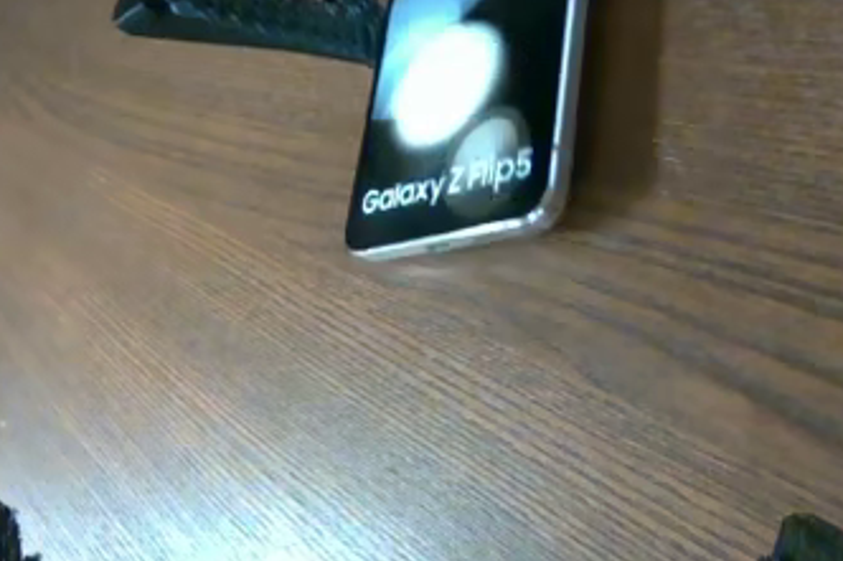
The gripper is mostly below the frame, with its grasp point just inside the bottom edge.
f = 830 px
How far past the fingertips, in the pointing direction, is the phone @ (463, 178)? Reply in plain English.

The gripper's remaining advance to be level with the phone is 4.7 inches.

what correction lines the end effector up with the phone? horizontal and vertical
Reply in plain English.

To center the phone on the tool axis, the gripper moves 0.6 inches right and 0.1 inches up.

